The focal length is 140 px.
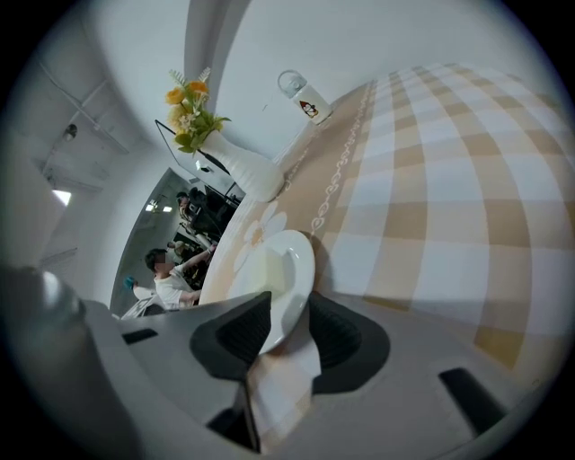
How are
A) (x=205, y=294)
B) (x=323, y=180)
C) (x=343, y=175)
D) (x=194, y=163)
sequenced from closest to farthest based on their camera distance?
(x=343, y=175)
(x=323, y=180)
(x=205, y=294)
(x=194, y=163)

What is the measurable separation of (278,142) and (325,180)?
90.4 centimetres

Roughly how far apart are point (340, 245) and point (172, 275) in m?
1.72

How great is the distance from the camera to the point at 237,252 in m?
0.32

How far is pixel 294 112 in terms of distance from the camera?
61.3 centimetres

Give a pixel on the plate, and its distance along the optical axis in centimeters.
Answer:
(302, 266), 12.3 centimeters

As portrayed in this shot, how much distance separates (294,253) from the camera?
13.5 cm

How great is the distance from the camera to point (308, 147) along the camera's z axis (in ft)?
1.07

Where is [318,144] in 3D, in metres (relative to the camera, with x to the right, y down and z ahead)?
(0.069, -0.194, 0.284)

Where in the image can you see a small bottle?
(305, 94)

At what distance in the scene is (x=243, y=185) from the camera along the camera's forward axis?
29.7 centimetres

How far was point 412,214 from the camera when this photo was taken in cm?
7.5

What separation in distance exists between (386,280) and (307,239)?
0.08 metres

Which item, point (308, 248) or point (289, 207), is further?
point (289, 207)

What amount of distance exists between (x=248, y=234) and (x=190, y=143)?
238mm

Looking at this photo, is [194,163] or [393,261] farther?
[194,163]

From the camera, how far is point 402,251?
7.2 centimetres

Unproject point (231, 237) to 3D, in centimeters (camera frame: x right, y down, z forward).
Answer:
(-20.5, 3.8, 45.7)

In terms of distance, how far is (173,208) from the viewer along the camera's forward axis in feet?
10.10
